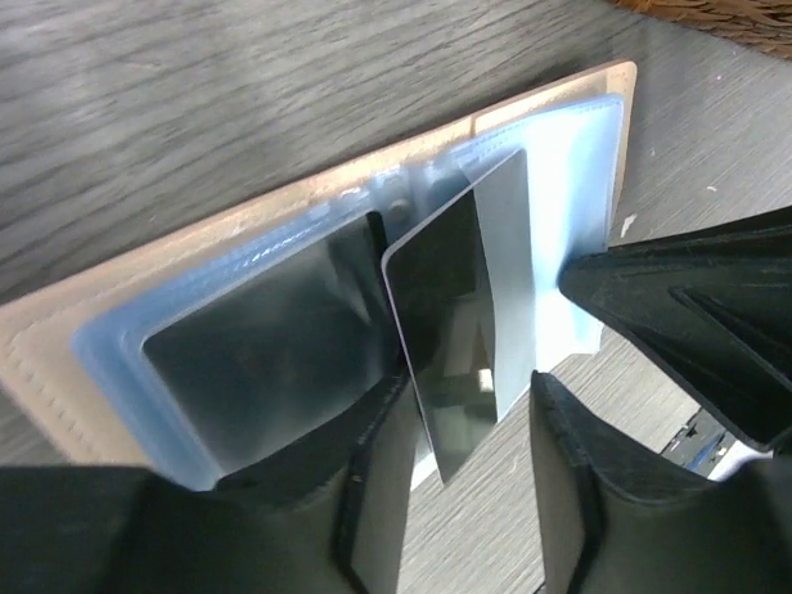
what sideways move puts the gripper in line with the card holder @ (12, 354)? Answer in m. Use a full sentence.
With respect to the gripper tips, the lateral displacement of the card holder @ (12, 354) is 0.073 m to the left.
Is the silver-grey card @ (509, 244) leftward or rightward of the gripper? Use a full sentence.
Compared with the jaws, the silver-grey card @ (509, 244) is off to the right.
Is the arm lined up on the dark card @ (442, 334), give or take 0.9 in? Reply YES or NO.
YES.
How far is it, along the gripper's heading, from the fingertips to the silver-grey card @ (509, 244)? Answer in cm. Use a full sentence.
Depth-wise, along the approach, the silver-grey card @ (509, 244) lies in front of the fingers by 3.2 cm.
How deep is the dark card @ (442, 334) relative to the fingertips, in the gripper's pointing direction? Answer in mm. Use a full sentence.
To be level with the dark card @ (442, 334), the gripper must still advance 7 mm.
